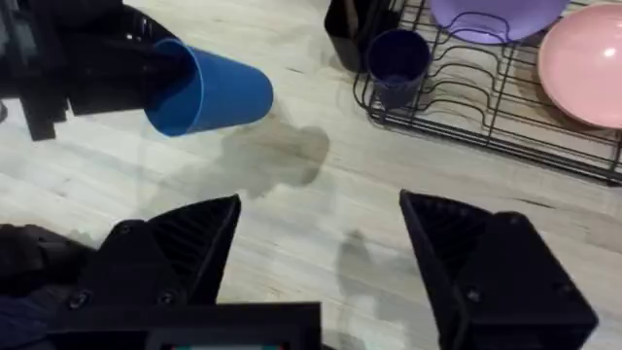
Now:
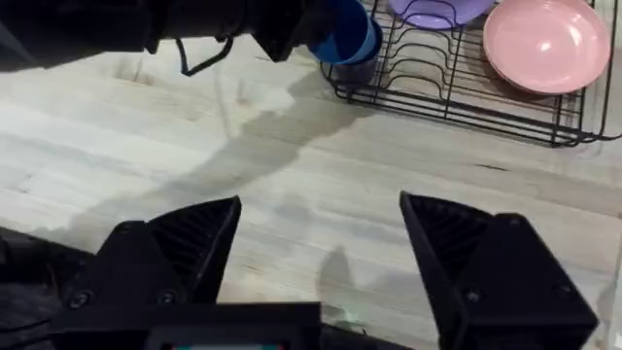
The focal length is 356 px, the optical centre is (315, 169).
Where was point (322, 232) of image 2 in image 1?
[345, 259]
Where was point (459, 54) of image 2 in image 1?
[508, 75]
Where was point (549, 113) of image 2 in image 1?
[607, 145]
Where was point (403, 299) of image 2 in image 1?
[426, 337]
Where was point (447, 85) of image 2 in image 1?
[492, 109]
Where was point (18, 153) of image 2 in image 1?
[58, 155]
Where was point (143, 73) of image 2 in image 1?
hidden
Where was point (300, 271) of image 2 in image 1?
[321, 297]
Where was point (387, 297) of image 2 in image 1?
[409, 332]
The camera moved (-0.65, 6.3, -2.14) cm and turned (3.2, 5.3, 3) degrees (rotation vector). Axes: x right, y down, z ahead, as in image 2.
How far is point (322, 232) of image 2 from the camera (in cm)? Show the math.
In image 1: (345, 259)
Lens distortion: small
Without the rotation = (345, 259) rotated by (-3.2, -5.3, -3) degrees = (317, 279)
Parallax in y = 279 - 232 = 47 px
Pixels from centre = 279 - 169 = 110 px
Depth = (focal length * move down - pixels from centre * move ahead) / parallax = (356 * 6.3 - 110 * (-2.14)) / 47 = (2242.8 - (-235.4)) / 47 = 2478.2 / 47 = 52.7 cm
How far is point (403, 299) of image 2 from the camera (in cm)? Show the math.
In image 1: (426, 337)
Lens distortion: small
Without the rotation = (426, 337) rotated by (-3.2, -5.3, -3) degrees = (402, 352)
Parallax in y = 352 - 299 = 53 px
Pixels from centre = 352 - 169 = 183 px
Depth = (focal length * move down - pixels from centre * move ahead) / parallax = (356 * 6.3 - 183 * (-2.14)) / 53 = (2242.8 - (-391.62)) / 53 = 2634.42 / 53 = 49.7 cm
